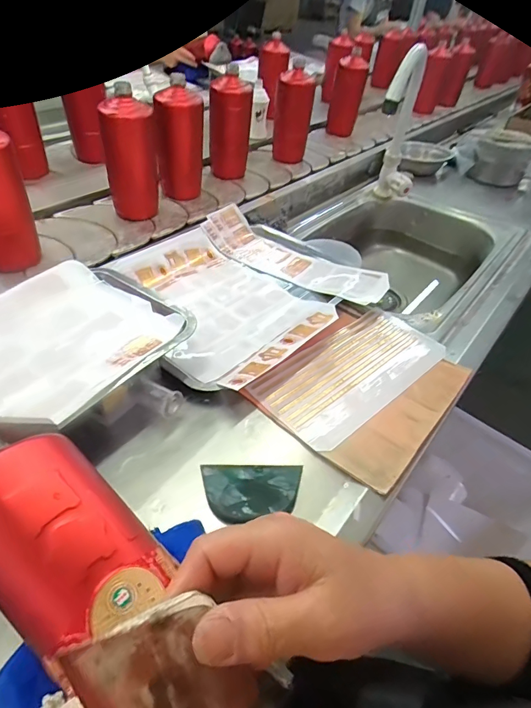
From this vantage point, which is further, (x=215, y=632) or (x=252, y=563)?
(x=252, y=563)

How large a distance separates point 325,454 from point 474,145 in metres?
0.87

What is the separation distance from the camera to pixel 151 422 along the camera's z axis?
1.476 feet

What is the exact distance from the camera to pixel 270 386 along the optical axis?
0.48m

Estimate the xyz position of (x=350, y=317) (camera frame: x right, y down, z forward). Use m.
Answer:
(0.123, -0.053, 0.589)

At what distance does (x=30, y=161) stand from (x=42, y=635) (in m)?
0.81

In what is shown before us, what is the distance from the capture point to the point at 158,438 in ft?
1.44

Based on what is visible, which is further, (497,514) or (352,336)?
(497,514)

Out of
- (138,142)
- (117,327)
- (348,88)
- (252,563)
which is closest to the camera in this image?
(252,563)

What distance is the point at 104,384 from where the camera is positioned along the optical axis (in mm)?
394

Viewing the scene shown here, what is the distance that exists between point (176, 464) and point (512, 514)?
3.291ft

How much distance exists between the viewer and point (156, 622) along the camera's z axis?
167mm

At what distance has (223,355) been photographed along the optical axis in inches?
20.13

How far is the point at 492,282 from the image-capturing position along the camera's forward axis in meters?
0.66

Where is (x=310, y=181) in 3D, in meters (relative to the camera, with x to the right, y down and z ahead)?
(0.094, -0.358, 0.847)

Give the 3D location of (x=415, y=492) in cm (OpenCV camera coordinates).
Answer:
(38.2, 35.2, 103.6)

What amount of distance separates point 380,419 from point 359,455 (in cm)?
5.7

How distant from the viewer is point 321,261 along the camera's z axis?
2.181 feet

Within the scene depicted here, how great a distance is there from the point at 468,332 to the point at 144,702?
21.67 inches

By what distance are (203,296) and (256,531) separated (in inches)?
17.36

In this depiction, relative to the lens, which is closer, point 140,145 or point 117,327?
point 117,327

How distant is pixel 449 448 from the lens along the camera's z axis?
3.485ft

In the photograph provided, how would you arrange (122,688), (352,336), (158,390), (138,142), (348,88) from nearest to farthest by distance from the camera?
(122,688), (158,390), (352,336), (138,142), (348,88)
